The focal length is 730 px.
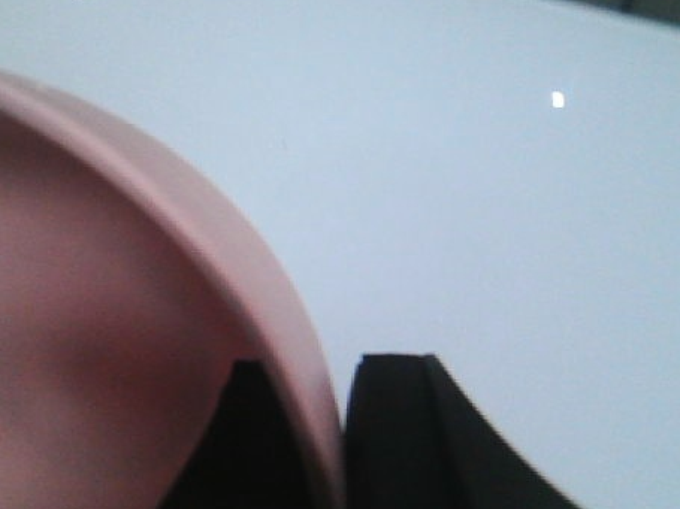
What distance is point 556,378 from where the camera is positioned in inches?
16.12

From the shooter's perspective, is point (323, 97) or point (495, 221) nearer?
point (495, 221)

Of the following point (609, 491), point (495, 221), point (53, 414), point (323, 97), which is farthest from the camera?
point (323, 97)

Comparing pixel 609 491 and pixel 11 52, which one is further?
pixel 11 52

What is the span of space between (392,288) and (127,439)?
293 millimetres

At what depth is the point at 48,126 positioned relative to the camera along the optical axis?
4.83 inches

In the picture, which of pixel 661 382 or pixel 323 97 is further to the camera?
pixel 323 97

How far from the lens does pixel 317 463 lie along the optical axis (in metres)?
0.093

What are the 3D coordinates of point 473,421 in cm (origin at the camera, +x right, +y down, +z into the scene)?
(1.7, 2.2, 9.7)

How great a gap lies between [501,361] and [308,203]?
15.7 centimetres

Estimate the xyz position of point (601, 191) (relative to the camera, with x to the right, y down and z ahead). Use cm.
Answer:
(17.8, -4.3, 50.1)

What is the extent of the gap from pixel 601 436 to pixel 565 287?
0.095 meters

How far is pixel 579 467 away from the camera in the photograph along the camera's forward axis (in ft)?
1.242

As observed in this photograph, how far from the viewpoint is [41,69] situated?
1.762ft

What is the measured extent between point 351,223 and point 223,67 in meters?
0.179

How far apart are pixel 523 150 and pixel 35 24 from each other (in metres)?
0.390

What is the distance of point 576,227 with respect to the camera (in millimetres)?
479

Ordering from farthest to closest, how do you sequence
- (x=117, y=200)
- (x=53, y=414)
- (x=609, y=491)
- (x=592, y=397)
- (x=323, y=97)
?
(x=323, y=97)
(x=592, y=397)
(x=609, y=491)
(x=53, y=414)
(x=117, y=200)

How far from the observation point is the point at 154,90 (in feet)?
1.746

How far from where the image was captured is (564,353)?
42.0 cm

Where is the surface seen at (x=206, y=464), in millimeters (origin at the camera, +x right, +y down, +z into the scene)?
(-17, 26, 93)

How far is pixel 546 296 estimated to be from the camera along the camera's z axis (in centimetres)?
44.3

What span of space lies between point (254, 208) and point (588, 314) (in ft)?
0.699
